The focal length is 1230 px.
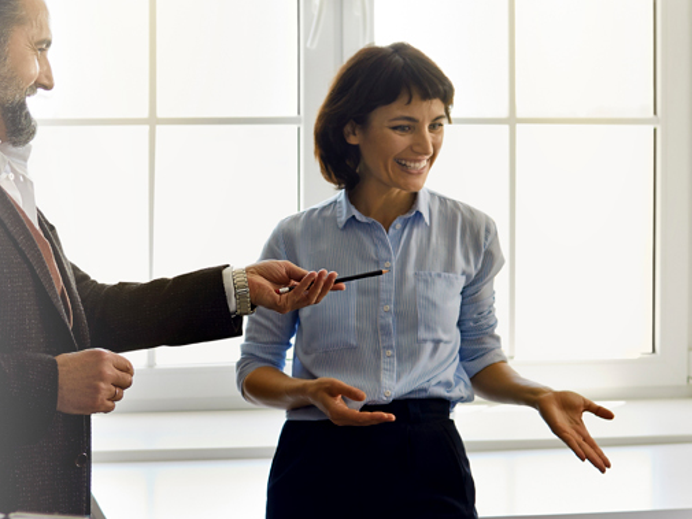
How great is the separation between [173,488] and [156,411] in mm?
677

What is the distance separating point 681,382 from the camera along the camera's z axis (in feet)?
11.0

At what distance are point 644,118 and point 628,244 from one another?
1.07 feet

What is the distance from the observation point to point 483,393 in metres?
2.13

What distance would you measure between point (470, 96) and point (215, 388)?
38.8 inches

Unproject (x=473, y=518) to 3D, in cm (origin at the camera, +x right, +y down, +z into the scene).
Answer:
(20, 41, 198)

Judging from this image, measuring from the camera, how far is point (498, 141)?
10.6ft

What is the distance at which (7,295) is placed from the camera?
1.50 m

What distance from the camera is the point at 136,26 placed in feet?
9.76

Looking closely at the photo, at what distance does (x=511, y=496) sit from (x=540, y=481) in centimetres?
17

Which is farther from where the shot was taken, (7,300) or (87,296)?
(87,296)

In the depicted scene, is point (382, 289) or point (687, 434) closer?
point (382, 289)

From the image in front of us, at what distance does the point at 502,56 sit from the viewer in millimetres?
3217

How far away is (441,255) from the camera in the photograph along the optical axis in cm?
208

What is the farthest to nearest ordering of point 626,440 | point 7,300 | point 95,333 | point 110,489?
point 626,440 → point 110,489 → point 95,333 → point 7,300

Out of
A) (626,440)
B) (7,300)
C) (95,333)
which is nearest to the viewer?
(7,300)

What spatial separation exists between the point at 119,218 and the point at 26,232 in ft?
4.73

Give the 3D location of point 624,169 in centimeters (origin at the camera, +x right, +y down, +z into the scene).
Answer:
(71, -23, 331)

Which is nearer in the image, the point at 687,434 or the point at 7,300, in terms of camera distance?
the point at 7,300

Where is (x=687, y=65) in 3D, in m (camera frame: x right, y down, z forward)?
(0.86, -0.50, 3.31)

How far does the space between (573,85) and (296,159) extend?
75 cm

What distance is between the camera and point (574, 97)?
327 centimetres

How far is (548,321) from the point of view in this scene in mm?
3286
